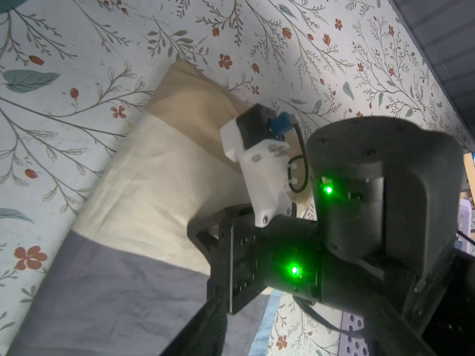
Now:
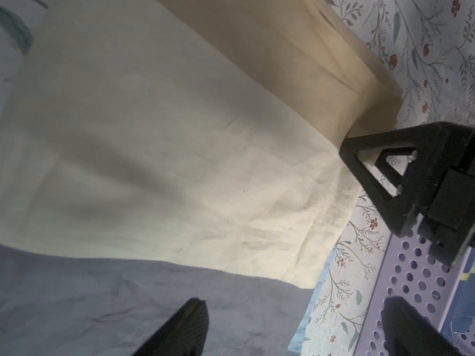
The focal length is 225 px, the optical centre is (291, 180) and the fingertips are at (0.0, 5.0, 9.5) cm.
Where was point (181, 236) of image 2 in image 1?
[173, 245]
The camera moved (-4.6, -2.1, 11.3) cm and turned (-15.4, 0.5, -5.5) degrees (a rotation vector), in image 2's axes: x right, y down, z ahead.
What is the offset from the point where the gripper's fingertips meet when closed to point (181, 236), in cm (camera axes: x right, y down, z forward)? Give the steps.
Match in image 1: (173, 245)
Lens distortion: small, but non-square pixels can throw off triangulation
Estimated depth: about 14.8 cm
Right of the camera: about -7.3 cm
Down from the camera: about 3.4 cm
Offset = (right, down, depth) - fingertips = (-7.3, 3.4, 14.8) - (0.0, 5.0, 9.5) = (-7.3, -1.6, 5.3) cm
If I closed now, would that point be between the fingertips? no
